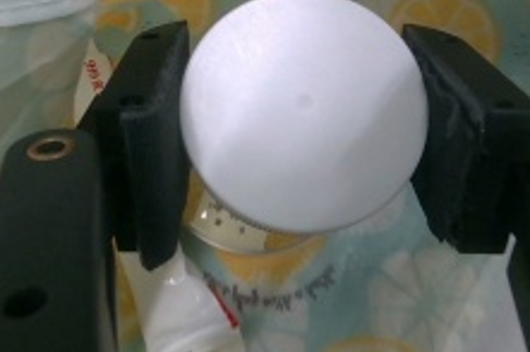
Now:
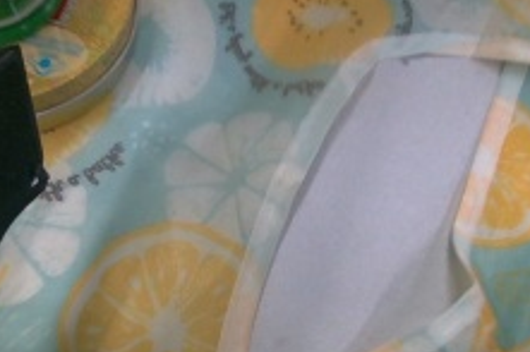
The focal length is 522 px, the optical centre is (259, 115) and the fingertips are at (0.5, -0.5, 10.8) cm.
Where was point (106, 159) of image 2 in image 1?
[322, 277]
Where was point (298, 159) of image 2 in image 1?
[482, 302]
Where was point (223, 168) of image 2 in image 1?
[414, 295]
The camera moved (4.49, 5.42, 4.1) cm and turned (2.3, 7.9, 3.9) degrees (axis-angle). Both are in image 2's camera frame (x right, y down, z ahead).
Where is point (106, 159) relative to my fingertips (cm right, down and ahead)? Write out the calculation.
Same point in image 1: (322, 277)
Lens distortion: small
Without the rotation = (322, 277) rotated by (-2.3, -7.9, -3.9) degrees = (262, 297)
Disparity in x = 262 - 106 = 156 px
Pixels from centre = 262 - 259 = 3 px
Depth = (focal length × move right - pixels from centre × move ahead) / disparity = (522 × 4.49 - 3 × 4.1) / 156 = (2343.78 - 12.3) / 156 = 2331.48 / 156 = 14.9 cm
Right of the camera = (x - centre x) × depth / focal length = (106 - 259) × 14.9 / 522 = -4.4 cm
Down from the camera = (y - centre y) × depth / focal length = (159 - 115) × 14.9 / 522 = 1.3 cm
Offset = (right, down, depth) - fingertips = (-4.4, 1.3, 14.9) - (0.5, -0.5, 10.8) = (-4.9, 1.8, 4.1) cm
Between the fingers? no
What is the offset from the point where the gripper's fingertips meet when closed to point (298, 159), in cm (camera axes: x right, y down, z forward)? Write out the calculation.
Same point in image 1: (482, 302)
Lens distortion: small
Without the rotation = (482, 302) rotated by (-2.3, -7.9, -3.9) degrees = (416, 303)
Disparity in y = 303 - 159 = 144 px
Pixels from centre = 303 - 115 = 188 px
Depth = (focal length × move down - pixels from centre × move ahead) / disparity = (522 × 5.42 - 188 × 4.1) / 144 = (2829.24 - 770.8) / 144 = 2058.44 / 144 = 14.3 cm
Right of the camera = (x - centre x) × depth / focal length = (298 - 259) × 14.3 / 522 = 1.1 cm
Down from the camera = (y - centre y) × depth / focal length = (159 - 115) × 14.3 / 522 = 1.2 cm
Offset = (right, down, depth) - fingertips = (1.1, 1.2, 14.3) - (0.5, -0.5, 10.8) = (0.6, 1.7, 3.5) cm
Between the fingers? no
